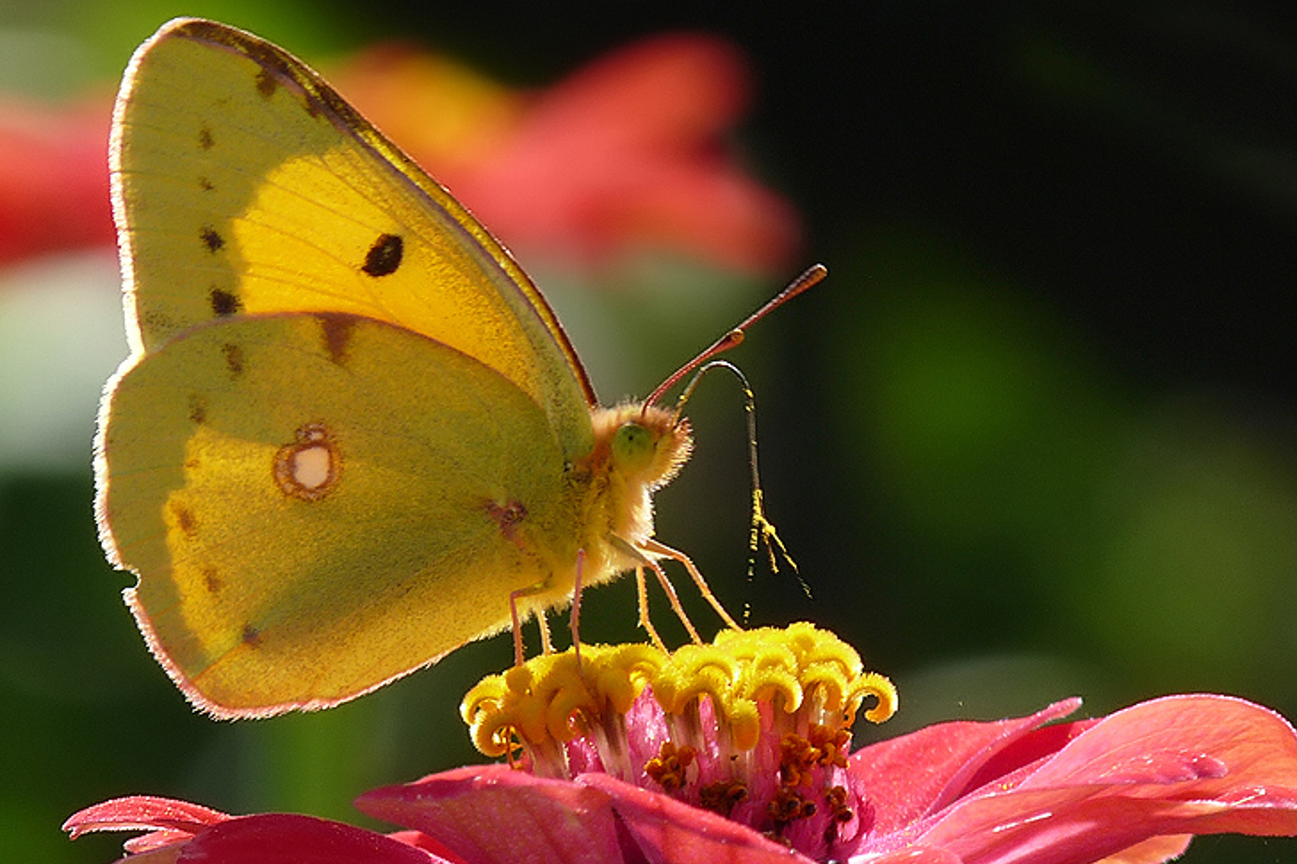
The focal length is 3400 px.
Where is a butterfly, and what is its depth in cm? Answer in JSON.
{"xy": [341, 396], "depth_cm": 17.1}
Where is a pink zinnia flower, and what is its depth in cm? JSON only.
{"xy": [752, 861], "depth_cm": 13.4}
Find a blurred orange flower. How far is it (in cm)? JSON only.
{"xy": [428, 105], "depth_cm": 25.0}
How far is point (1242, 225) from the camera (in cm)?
21.8
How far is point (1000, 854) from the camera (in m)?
0.141
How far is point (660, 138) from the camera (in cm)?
25.0
